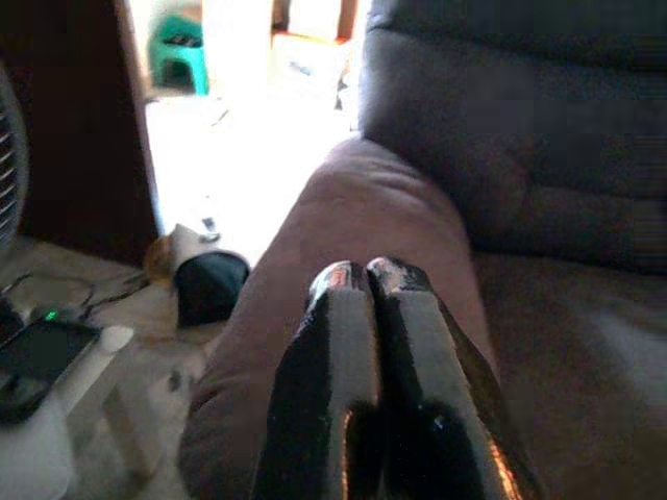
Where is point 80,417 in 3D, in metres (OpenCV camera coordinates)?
(-0.334, 0.212, 0.542)

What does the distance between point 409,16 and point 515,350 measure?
51.4 centimetres

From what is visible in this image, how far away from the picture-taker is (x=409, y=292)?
0.076 meters

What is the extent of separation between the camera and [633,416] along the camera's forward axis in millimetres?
463

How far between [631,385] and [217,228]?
2.870 feet

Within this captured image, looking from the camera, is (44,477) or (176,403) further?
(176,403)

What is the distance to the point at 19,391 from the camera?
1.461 feet

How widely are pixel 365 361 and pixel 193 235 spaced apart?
1.023m

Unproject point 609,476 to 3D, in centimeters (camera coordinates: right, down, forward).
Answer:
(26.5, 21.9, 41.4)

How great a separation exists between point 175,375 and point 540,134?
35.64 inches

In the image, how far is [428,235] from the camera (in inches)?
20.72

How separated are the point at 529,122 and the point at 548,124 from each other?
2.9cm

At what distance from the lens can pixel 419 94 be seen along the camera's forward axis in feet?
2.161

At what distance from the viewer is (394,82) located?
2.193 feet

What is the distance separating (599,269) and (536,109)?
312 mm

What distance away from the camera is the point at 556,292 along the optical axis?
649 millimetres

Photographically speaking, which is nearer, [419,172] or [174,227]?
[419,172]

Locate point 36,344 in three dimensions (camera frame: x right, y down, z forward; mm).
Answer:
(-382, 115, 528)

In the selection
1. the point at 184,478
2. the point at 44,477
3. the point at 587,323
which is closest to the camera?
the point at 184,478

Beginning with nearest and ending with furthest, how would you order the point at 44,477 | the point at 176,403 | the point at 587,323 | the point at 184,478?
1. the point at 184,478
2. the point at 44,477
3. the point at 587,323
4. the point at 176,403

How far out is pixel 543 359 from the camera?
0.519m

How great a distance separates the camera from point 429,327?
6.7cm

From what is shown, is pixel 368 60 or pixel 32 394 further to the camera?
pixel 368 60
